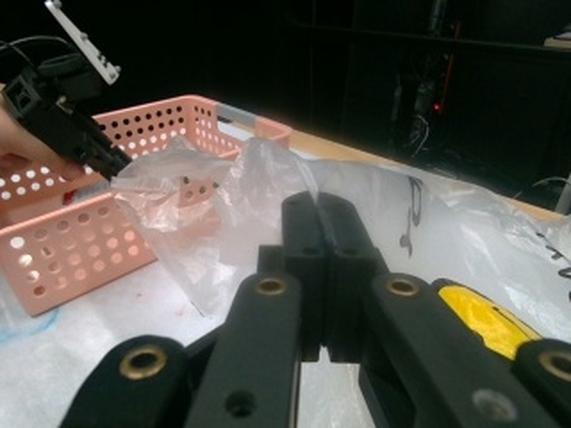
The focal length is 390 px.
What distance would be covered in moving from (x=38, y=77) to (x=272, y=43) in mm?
1205

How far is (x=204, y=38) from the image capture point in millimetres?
1443

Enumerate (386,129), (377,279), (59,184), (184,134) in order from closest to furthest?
(377,279) < (59,184) < (184,134) < (386,129)

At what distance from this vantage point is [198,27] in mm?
1411

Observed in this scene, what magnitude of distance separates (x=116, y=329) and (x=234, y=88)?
142.9cm

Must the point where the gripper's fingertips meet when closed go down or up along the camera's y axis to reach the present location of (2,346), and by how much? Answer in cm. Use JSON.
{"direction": "down", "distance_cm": 8.8}

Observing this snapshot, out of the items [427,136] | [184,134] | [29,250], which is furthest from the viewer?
[427,136]

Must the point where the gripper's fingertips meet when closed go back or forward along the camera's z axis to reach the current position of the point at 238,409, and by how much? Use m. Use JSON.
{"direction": "back", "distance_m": 0.063}

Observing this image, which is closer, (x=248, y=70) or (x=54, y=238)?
(x=54, y=238)

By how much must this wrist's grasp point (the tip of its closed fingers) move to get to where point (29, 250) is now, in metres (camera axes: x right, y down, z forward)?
(-0.187, 0.019, 0.156)

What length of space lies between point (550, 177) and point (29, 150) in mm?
1745

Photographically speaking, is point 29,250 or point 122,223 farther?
point 122,223

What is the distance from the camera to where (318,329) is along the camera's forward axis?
0.278 ft

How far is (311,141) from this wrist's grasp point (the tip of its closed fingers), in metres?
0.534

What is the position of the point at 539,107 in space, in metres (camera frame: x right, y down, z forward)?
(1.005, -0.420, 1.528)

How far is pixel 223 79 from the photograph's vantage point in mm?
1585

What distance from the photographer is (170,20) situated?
1.314 metres

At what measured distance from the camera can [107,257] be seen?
313 mm

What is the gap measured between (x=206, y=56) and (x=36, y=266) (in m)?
1.368

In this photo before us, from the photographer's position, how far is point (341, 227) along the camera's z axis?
9.2 cm

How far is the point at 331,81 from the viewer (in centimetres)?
143.0

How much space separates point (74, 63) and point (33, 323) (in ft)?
0.692

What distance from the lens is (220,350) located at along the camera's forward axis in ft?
0.185

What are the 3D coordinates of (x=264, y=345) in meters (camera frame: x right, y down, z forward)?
(-0.003, 0.020, 0.058)

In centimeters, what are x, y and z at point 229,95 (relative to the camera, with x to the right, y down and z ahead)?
(-23.4, -49.4, 161.0)

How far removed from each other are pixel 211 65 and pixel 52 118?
1.300m

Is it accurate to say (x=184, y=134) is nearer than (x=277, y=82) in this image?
Yes
